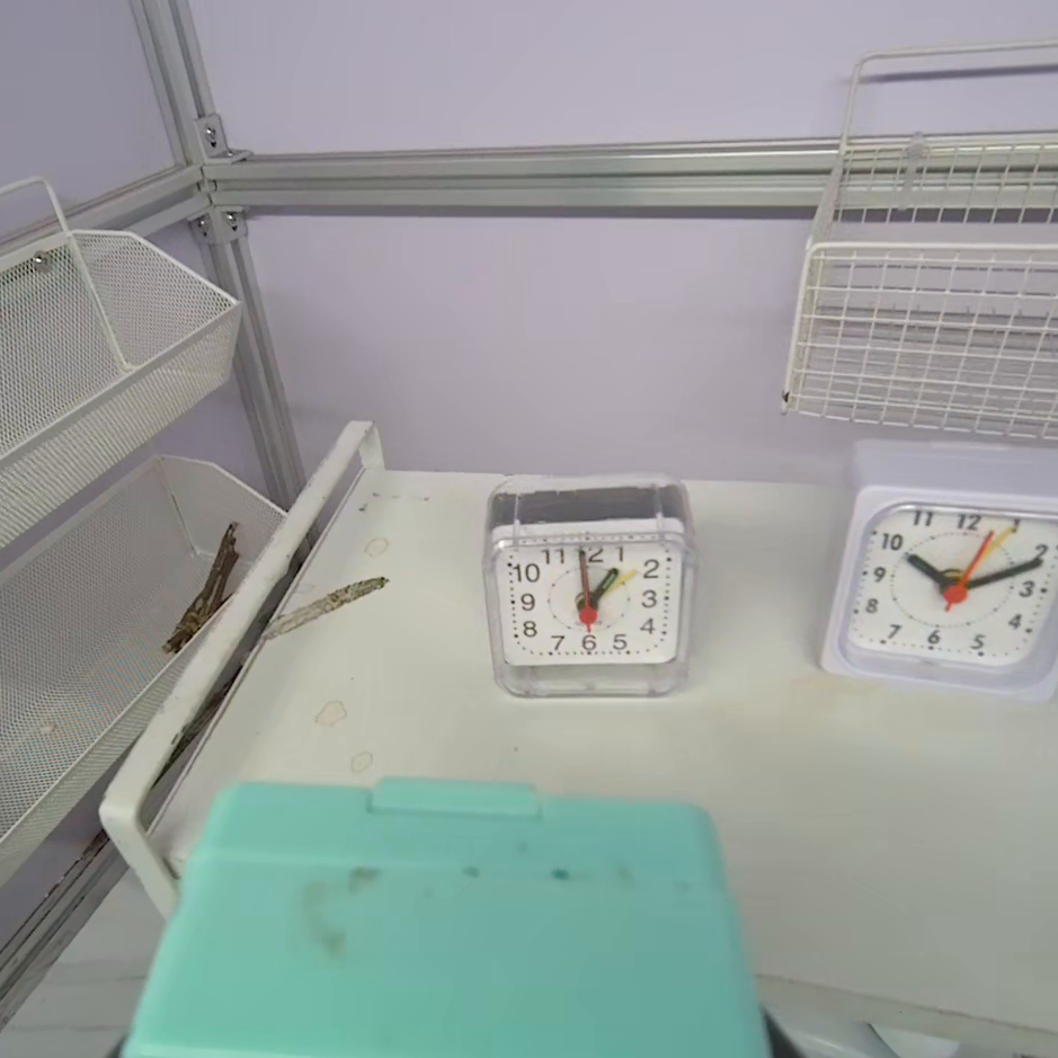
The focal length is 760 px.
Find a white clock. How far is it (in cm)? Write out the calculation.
Location: (985, 531)
Opposite edges: (960, 688), (993, 445)
Apparent size = sqrt((993 - 960)^2 + (688 - 445)^2) = 245 px
Physical size: about 6.6 cm
Distance from the camera = focal length * physical size / apparent size = 760 * 6.6 / 245 = 20.5 cm
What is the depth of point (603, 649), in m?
0.23
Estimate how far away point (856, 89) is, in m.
0.43
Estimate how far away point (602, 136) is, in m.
0.51
